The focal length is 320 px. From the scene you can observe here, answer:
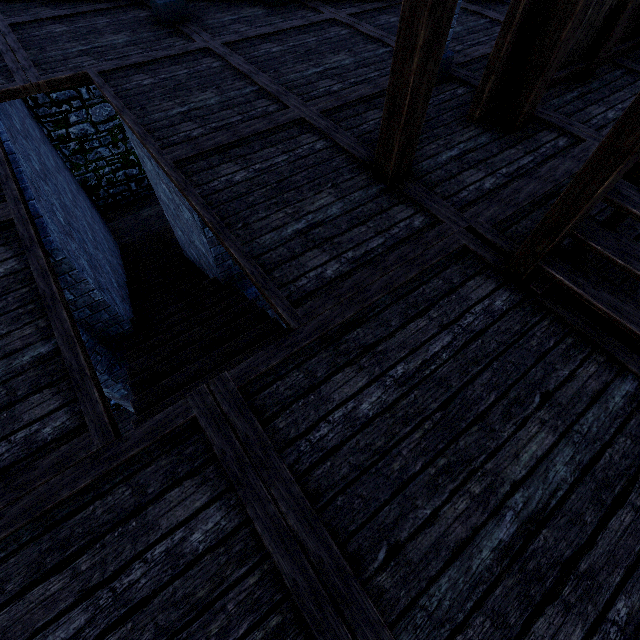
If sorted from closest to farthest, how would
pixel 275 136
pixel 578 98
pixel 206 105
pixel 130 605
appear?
pixel 130 605 → pixel 275 136 → pixel 206 105 → pixel 578 98

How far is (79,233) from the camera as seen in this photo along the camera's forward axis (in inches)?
211

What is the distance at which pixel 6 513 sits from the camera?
1.98 m

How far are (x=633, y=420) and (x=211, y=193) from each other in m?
4.44

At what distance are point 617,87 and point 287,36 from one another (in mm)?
5963

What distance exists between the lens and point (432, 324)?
2.82 m

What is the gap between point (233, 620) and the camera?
1769 mm

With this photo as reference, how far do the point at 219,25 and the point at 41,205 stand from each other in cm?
544

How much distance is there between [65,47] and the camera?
18.8ft

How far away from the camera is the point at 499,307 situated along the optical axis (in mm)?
2936

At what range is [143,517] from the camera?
2012 mm

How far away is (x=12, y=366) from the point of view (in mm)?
2520

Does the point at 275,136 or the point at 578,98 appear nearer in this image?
the point at 275,136

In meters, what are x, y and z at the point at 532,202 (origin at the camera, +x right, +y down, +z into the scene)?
(2.49, -1.38, 3.75)

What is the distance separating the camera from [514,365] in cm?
263

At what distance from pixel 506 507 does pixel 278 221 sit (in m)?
3.15

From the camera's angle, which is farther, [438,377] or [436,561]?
[438,377]

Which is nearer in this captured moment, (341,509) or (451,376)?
(341,509)

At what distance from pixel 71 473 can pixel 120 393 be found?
125 inches

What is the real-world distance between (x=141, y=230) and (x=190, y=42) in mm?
8800

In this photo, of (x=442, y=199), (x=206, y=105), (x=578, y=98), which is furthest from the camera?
(x=578, y=98)

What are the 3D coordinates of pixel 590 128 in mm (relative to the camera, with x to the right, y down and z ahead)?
(3952, -2798, 4676)

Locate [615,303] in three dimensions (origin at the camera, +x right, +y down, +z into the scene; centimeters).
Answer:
(238, -13, 257)
